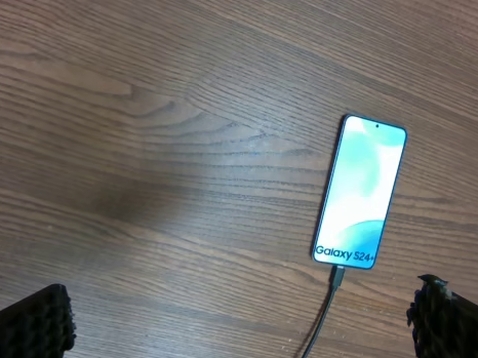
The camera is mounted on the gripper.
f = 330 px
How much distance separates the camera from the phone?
Its depth is about 34.1 cm.
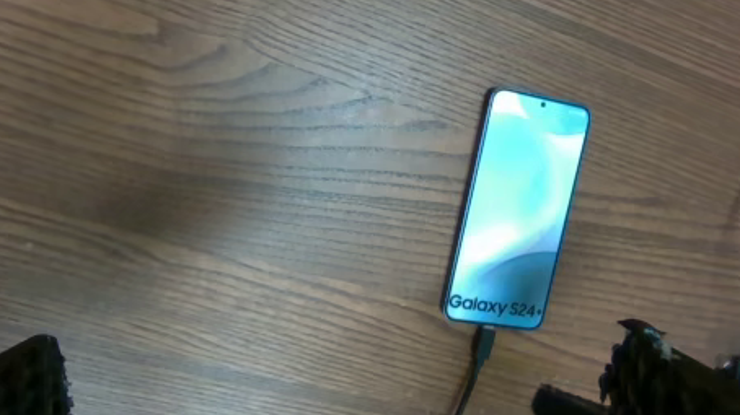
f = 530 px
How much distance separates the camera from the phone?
Its depth is about 34.4 cm.
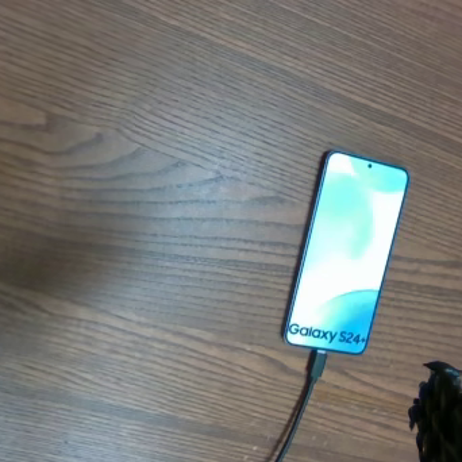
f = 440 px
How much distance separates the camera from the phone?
Its depth is about 34.1 cm.
